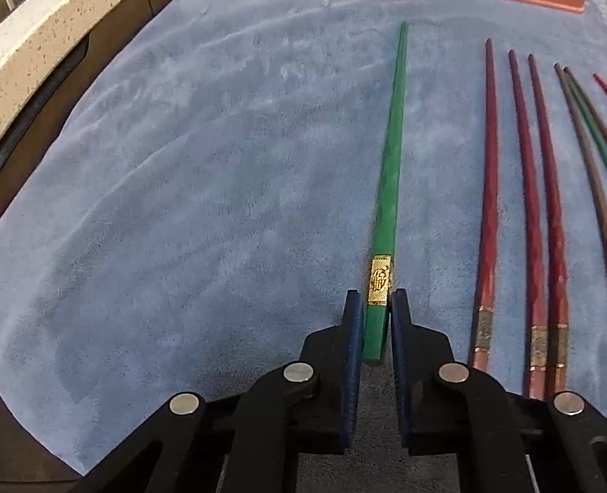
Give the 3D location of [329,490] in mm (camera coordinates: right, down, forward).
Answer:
(5, 95, 123)

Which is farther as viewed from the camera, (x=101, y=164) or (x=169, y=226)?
(x=101, y=164)

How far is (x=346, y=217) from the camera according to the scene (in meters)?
0.171

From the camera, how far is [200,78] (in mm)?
222

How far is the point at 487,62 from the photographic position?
21.0 centimetres

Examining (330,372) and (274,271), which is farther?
(274,271)

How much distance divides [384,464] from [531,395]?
6.6 cm

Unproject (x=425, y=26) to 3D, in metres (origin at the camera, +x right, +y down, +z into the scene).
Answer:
(0.086, -0.163, 0.232)

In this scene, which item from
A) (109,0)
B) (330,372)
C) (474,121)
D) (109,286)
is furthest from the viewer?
(109,0)

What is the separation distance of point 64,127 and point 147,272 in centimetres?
14.6

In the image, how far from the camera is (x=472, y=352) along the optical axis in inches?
5.43

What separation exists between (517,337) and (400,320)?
2.91 inches

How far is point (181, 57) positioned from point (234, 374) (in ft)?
0.696

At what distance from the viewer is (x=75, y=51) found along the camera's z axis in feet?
0.812

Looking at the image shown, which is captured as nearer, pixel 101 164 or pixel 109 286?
pixel 109 286

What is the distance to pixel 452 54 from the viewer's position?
0.215 m

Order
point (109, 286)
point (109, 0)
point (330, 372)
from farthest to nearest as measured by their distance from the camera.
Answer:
point (109, 0) → point (109, 286) → point (330, 372)

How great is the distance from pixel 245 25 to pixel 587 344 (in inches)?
11.82

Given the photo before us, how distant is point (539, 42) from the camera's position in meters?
0.222

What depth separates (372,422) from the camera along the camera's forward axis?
0.437ft

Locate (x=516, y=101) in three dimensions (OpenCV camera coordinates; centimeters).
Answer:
(13.1, -9.1, 19.4)

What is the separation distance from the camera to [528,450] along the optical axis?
0.062m

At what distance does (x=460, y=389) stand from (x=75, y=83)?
1.132 ft
